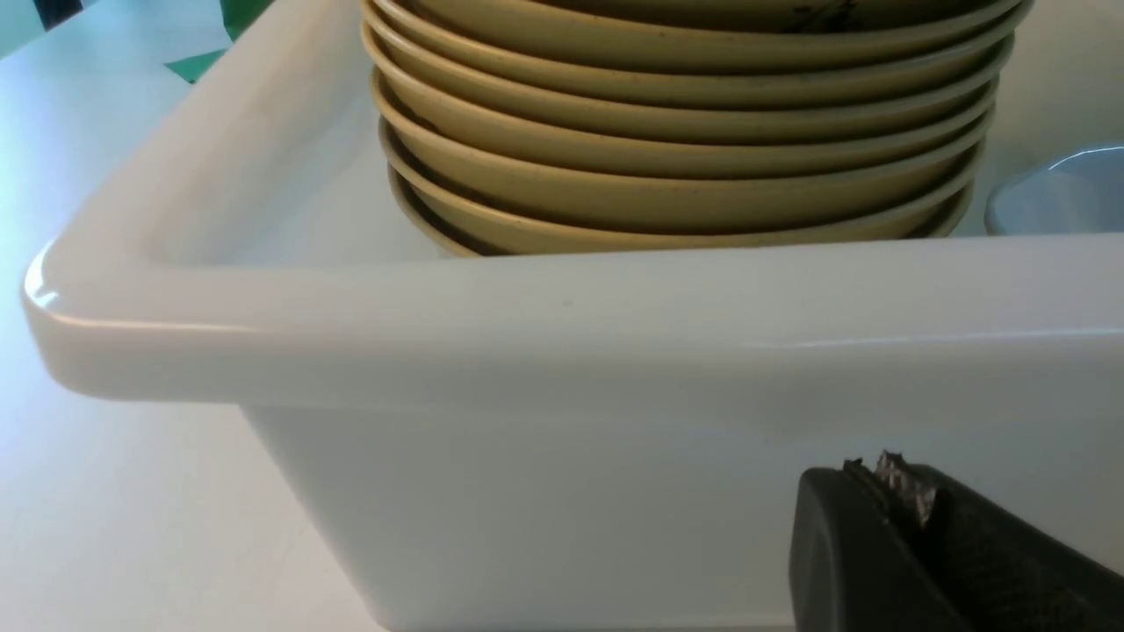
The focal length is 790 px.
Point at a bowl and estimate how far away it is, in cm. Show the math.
Pixel: (548, 32)
Opposite edges: (470, 36), (970, 36)
Apparent size = 970 - 470 = 500 px
Actual size: about 12.9 cm
Distance = focal length * actual size / apparent size = 790 * 12.9 / 500 = 20.4 cm
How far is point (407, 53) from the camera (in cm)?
22.3
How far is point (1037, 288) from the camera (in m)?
0.129
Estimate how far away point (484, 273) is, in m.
0.139
